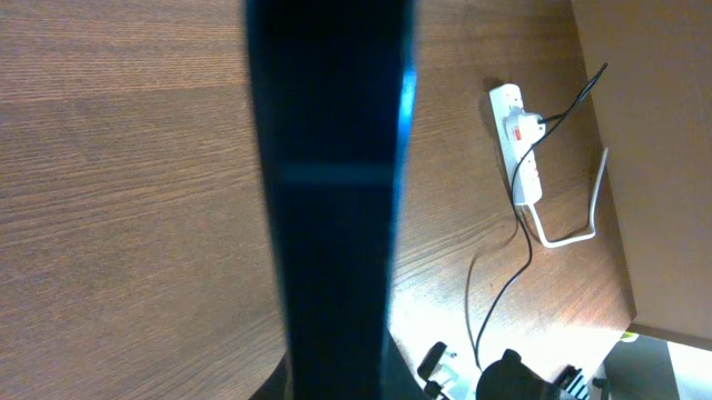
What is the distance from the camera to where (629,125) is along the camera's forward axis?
82.5cm

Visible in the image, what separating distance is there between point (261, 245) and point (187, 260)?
0.234 feet

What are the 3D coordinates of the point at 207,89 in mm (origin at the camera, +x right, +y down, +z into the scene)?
(-146, -109, 352)

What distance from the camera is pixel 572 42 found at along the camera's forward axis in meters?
0.830

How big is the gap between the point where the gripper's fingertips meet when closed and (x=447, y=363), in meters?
0.345

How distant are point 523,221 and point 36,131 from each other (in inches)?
26.13

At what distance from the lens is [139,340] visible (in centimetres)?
30.1

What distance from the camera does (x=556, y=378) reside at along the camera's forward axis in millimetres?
664

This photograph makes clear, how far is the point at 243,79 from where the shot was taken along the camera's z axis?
37.4cm

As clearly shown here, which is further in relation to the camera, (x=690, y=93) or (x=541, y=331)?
(x=690, y=93)

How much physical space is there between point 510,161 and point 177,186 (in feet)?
1.701

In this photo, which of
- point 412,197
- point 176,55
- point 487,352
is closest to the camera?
point 176,55

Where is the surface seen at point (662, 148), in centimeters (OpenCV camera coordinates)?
(67.3, -11.6, 78.6)

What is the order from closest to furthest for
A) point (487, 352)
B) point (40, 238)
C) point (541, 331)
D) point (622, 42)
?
point (40, 238) → point (487, 352) → point (541, 331) → point (622, 42)

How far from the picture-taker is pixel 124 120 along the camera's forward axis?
1.017 ft

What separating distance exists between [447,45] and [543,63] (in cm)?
29.9

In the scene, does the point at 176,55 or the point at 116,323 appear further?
the point at 176,55

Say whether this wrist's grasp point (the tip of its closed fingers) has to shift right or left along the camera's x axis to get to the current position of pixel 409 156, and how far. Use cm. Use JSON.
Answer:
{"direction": "right", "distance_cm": 7.4}

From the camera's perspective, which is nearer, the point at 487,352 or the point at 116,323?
the point at 116,323

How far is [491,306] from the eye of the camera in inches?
22.43

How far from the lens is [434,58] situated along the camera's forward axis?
0.548 m

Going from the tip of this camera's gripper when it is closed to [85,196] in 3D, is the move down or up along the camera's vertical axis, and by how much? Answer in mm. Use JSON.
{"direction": "up", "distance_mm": 37}

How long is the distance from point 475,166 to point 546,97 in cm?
29.7

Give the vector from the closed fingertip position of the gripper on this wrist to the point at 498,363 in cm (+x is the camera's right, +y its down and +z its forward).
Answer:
(12.7, 11.1, 22.3)

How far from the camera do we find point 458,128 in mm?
565

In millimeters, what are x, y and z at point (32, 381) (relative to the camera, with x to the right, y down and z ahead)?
(-237, 133, 262)

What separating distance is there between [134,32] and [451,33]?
0.450 m
